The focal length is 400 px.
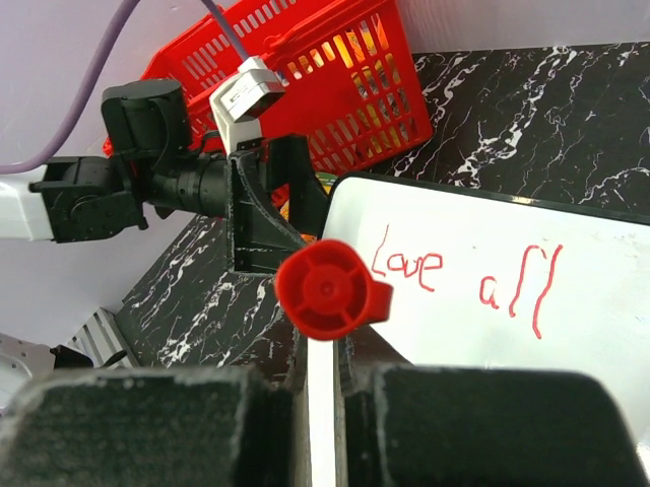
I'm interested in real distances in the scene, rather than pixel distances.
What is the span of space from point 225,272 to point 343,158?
0.266 meters

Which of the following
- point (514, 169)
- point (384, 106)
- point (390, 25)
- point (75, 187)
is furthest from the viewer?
point (384, 106)

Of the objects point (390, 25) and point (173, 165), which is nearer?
point (173, 165)

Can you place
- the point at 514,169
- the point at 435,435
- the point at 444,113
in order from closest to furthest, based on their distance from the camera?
the point at 435,435 → the point at 514,169 → the point at 444,113

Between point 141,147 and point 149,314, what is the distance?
0.434 meters

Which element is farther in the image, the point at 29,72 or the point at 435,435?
the point at 29,72

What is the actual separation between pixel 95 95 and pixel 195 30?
8.08 inches

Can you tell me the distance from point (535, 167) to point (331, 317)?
0.474m

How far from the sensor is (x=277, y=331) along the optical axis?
10.8 centimetres

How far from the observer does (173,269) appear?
2.442 feet

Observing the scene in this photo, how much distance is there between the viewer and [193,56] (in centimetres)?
72.5

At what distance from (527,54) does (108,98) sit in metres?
0.569

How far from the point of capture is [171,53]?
714 millimetres

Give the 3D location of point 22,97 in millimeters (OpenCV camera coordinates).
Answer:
(-480, -235, 616)

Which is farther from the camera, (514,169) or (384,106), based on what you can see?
(384,106)

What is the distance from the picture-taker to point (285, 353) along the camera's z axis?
94 millimetres

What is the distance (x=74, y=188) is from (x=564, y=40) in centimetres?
63.6

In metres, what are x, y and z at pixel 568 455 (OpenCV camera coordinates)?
(0.023, 0.020, 0.037)

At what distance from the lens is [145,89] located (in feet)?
1.099

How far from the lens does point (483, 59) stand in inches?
24.87

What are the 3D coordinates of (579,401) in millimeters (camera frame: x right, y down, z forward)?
(25, 15, 40)

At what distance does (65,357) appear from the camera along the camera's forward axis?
0.506 metres

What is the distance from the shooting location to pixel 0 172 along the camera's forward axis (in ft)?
1.112
